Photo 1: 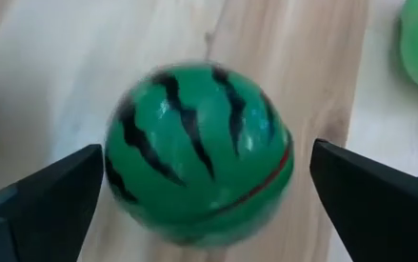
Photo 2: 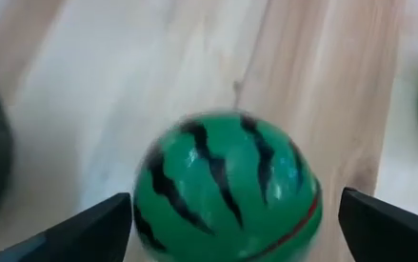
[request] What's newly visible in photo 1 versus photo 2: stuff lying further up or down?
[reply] Down
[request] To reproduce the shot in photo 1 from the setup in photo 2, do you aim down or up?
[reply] Down
